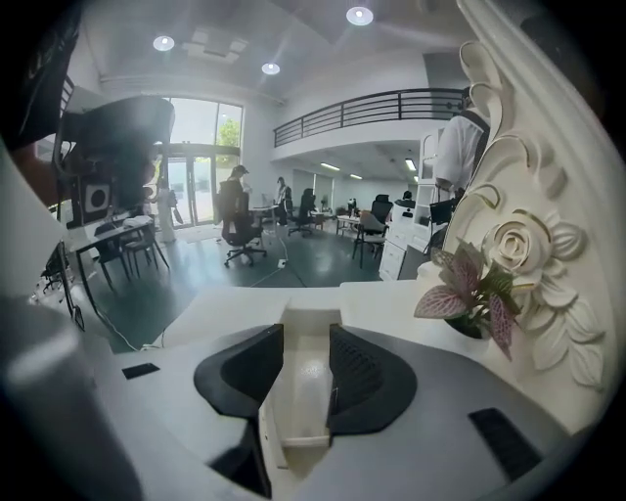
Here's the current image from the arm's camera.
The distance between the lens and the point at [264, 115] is 6.5 meters.
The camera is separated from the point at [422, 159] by 1.9 meters.
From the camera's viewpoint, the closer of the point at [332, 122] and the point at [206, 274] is the point at [206, 274].
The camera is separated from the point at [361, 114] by 4.3 meters.
